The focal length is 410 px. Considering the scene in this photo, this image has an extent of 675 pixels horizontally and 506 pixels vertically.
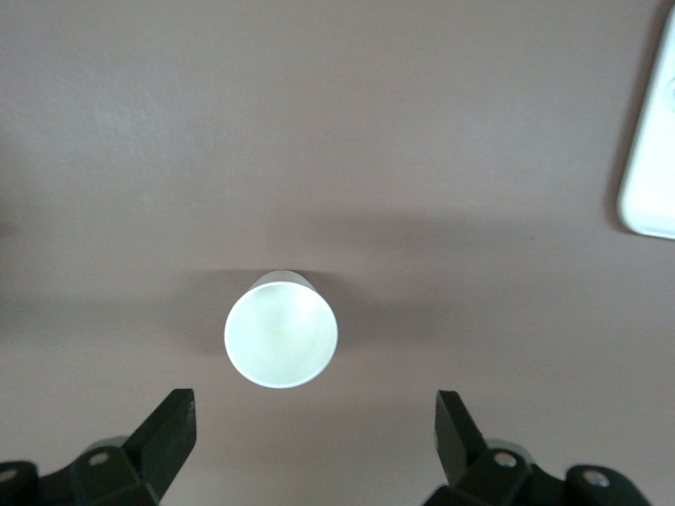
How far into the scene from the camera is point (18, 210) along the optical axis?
313 millimetres

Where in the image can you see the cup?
[280,330]

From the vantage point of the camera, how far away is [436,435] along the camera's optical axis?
14.9 cm

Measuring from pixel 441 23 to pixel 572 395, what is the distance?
382 mm

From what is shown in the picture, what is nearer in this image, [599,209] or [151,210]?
[151,210]

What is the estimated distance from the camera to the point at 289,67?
0.322 meters

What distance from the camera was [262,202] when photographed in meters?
0.339

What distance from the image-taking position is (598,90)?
36.4cm

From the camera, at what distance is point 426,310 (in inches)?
14.92

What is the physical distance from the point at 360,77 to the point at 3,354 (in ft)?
1.207

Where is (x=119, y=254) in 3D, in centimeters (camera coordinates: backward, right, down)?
(-33.0, -17.9, -0.2)

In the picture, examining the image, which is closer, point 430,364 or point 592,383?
point 430,364

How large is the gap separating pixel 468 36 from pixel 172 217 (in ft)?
0.942

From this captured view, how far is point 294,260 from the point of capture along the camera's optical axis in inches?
13.87

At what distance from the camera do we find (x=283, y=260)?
351 mm

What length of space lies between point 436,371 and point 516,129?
234mm

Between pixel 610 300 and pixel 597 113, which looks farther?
pixel 610 300

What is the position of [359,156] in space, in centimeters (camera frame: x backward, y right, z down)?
(-34.3, 1.5, -8.5)
